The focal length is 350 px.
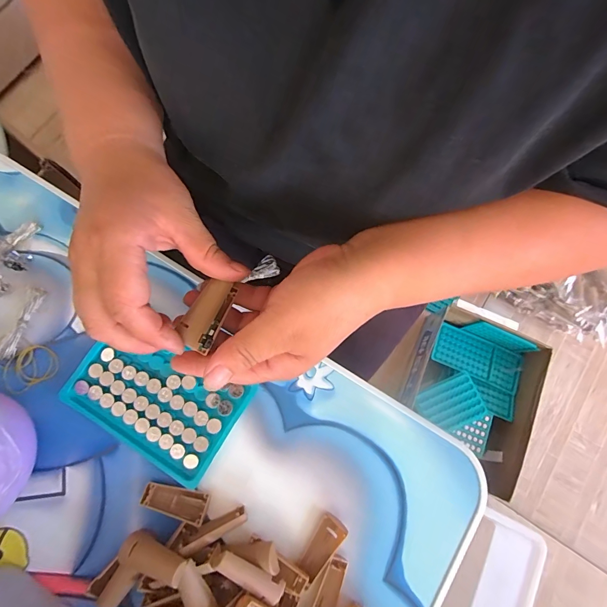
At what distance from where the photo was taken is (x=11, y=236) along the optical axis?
1.002ft

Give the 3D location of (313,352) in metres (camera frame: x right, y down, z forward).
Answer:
(0.005, 0.028, 0.201)

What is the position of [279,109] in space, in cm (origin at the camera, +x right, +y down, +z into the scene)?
(-1.3, -10.6, 19.3)

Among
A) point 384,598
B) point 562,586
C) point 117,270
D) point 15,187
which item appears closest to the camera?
point 117,270

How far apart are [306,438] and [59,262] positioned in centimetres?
26.3

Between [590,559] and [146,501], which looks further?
[590,559]

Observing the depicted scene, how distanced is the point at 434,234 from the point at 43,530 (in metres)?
0.350

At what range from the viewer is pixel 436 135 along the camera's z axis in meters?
0.170

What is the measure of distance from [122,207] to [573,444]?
996mm

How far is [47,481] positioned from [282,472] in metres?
0.181

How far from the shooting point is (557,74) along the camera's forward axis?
0.459 ft

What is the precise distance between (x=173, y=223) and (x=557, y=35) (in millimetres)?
197

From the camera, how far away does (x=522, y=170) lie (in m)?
0.185

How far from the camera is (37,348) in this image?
0.296 metres

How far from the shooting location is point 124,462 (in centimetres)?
27.9

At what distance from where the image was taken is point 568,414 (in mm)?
806

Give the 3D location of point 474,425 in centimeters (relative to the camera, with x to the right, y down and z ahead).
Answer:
(34.1, 24.3, 70.2)

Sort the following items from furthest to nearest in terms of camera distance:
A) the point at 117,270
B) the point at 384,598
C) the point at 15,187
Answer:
the point at 15,187, the point at 384,598, the point at 117,270

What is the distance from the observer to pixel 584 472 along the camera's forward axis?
782 mm

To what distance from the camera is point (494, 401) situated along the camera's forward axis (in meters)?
0.744

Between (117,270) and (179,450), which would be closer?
(117,270)

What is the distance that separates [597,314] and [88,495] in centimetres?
88.1

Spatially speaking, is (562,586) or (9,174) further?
(562,586)
